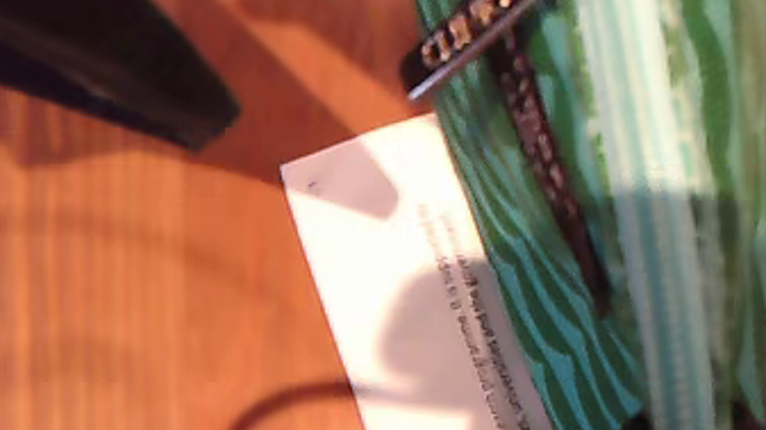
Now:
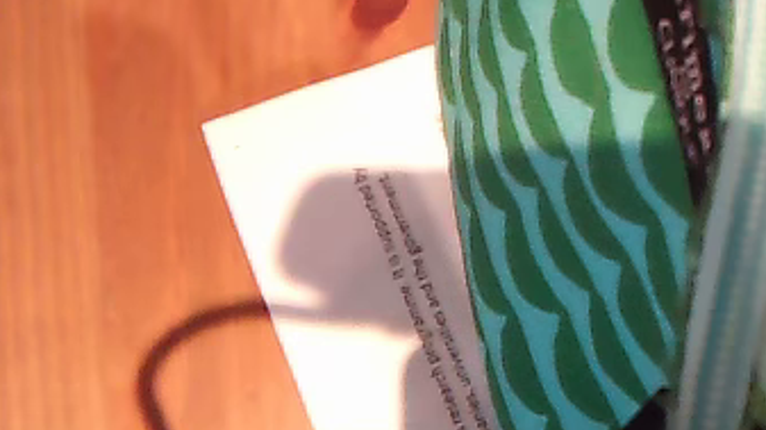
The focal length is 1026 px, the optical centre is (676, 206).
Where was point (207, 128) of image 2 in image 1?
[284, 169]
